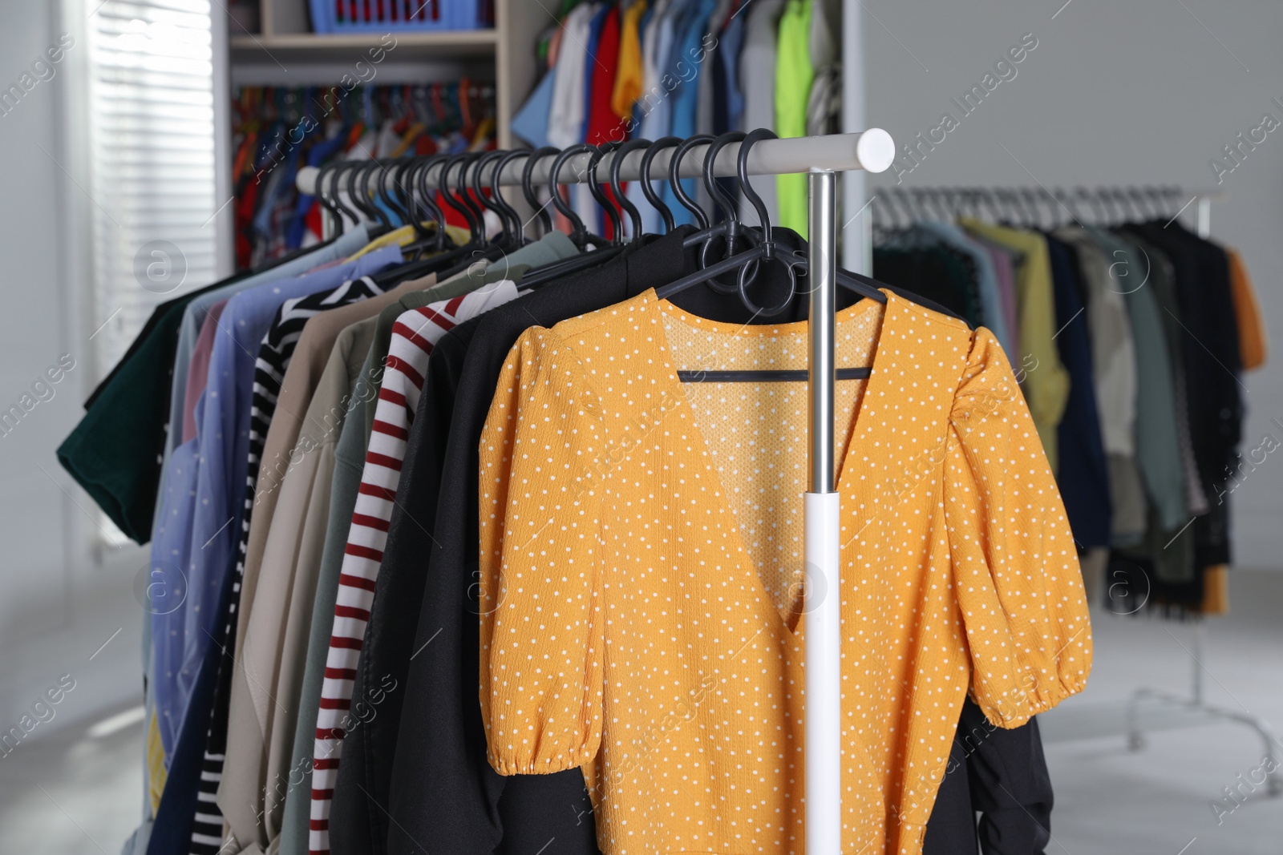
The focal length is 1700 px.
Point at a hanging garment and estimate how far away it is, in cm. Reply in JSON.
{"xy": [217, 483], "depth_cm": 184.8}
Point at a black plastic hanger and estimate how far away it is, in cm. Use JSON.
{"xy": [763, 256], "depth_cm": 159.7}
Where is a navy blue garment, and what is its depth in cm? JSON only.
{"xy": [1078, 410], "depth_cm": 282.0}
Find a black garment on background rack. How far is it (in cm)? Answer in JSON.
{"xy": [1208, 373], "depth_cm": 284.3}
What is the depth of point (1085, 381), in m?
2.807
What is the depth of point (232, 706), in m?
1.722
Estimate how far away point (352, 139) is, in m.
3.461
